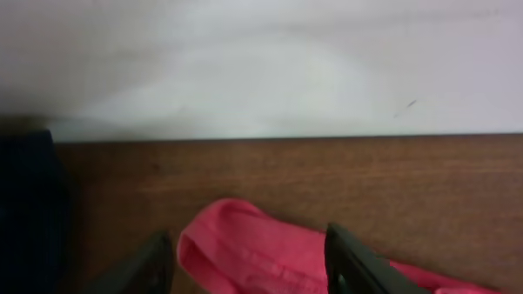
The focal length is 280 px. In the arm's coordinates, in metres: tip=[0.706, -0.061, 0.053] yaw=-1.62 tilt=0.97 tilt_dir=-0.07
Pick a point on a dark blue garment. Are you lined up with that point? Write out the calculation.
Dark blue garment: at (21, 202)
Spot straight below the gripper: (245, 255)
Gap right in the image ~ -0.097 m
Gap up in the image ~ 0.016 m
Image right, in the arm's axes = (cos(yaw), sin(yaw)) = (cos(-1.62), sin(-1.62)) = (-0.049, -0.999)
Image up, in the arm's axes = (-sin(yaw), cos(yaw)) = (0.999, -0.049)
Move = gap right * image right + gap up * image up = -0.097 * (-0.049, -0.999) + 0.016 * (0.999, -0.049) = (0.021, 0.096) m
Target = tip + move = (0.706, -0.061) + (0.021, 0.096) = (0.727, 0.035) m
Distance to move = sqrt(0.021**2 + 0.096**2) = 0.098 m
Lined up (within 0.02 m)? 0.098 >= 0.02, so no
